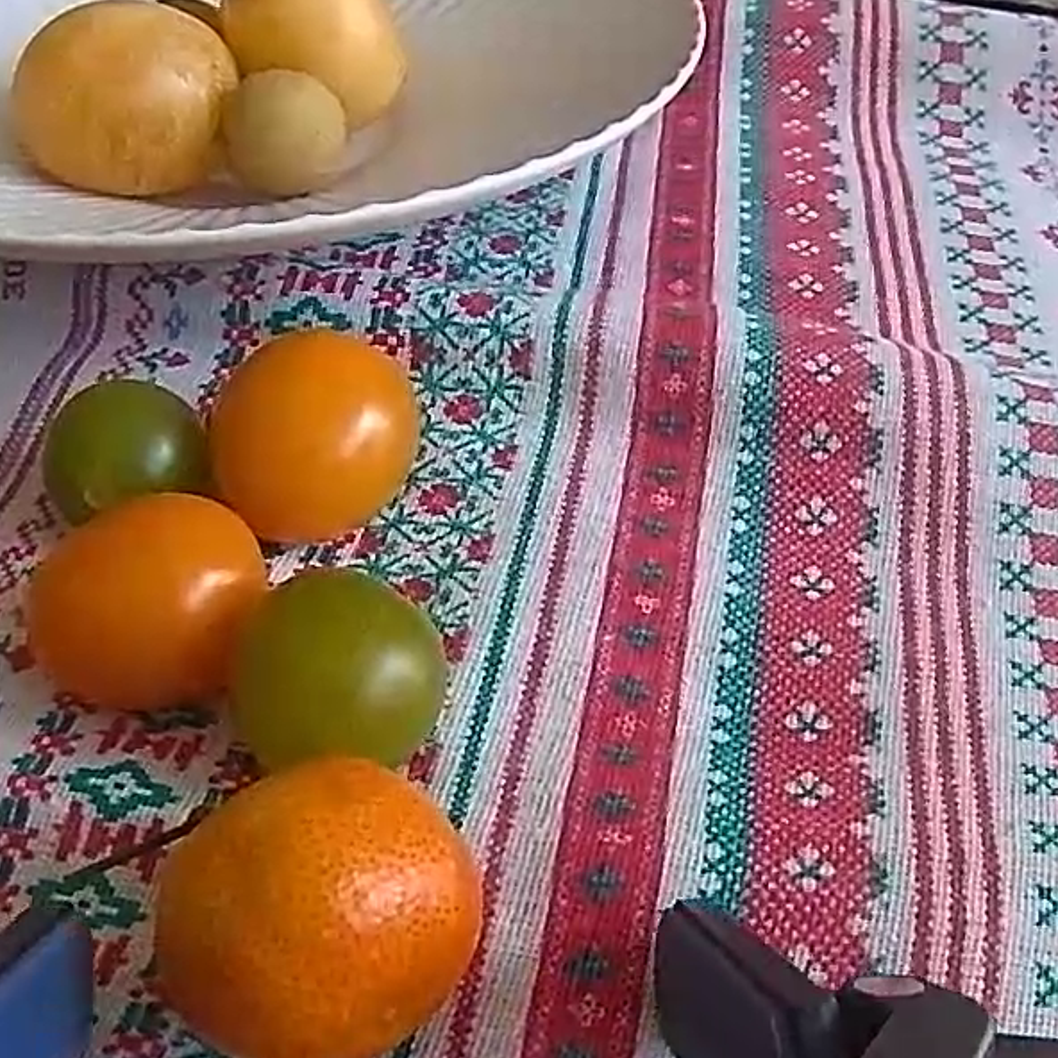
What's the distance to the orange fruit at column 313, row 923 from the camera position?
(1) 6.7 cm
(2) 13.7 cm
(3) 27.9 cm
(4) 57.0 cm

2

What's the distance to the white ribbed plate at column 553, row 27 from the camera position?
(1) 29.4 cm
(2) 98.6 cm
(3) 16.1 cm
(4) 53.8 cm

1

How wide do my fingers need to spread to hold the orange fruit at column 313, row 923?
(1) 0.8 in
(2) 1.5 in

2

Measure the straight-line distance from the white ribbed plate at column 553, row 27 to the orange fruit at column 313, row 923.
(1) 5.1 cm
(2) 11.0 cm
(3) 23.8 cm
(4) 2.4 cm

3

